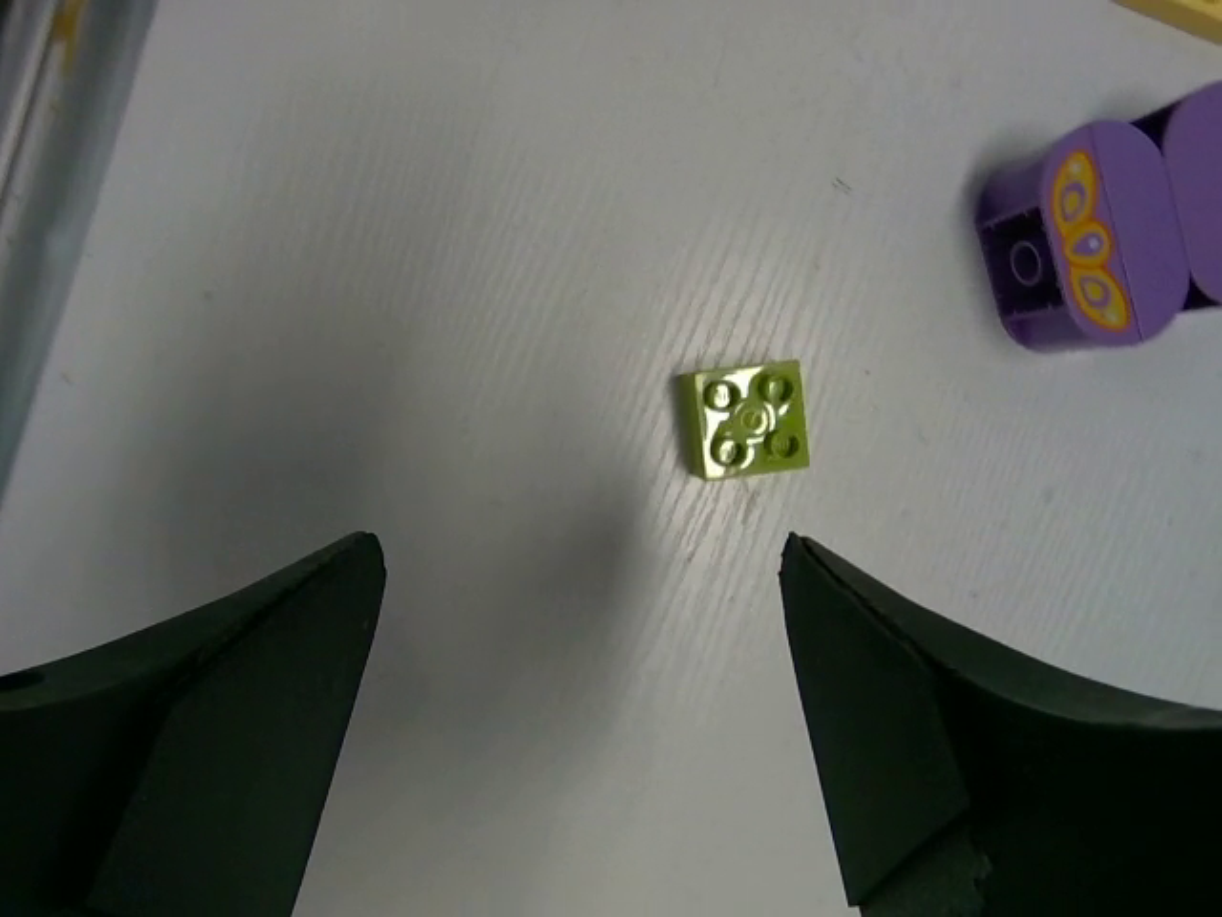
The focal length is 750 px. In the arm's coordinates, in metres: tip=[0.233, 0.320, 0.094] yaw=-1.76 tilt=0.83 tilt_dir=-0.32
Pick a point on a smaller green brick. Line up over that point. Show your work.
Smaller green brick: pixel (745, 415)
Where the gripper would land: (555, 507)
Error right in the image: about 0.053 m
Error up in the image: about 0.028 m
Image right, in the arm's axes = (cos(yaw), sin(yaw)) = (cos(-1.76), sin(-1.76)) = (-0.188, -0.982)
Image up, in the arm's axes = (-sin(yaw), cos(yaw)) = (0.982, -0.188)
Move = error right * image right + error up * image up = 0.053 * (-0.188, -0.982) + 0.028 * (0.982, -0.188) = (0.018, -0.057) m
New position = tip + move = (0.233, 0.320) + (0.018, -0.057) = (0.251, 0.263) m
Length of the move = sqrt(0.018^2 + (-0.057)^2) = 0.060 m
Lined up to begin with (within 0.02 m)? 0.060 >= 0.02, so no
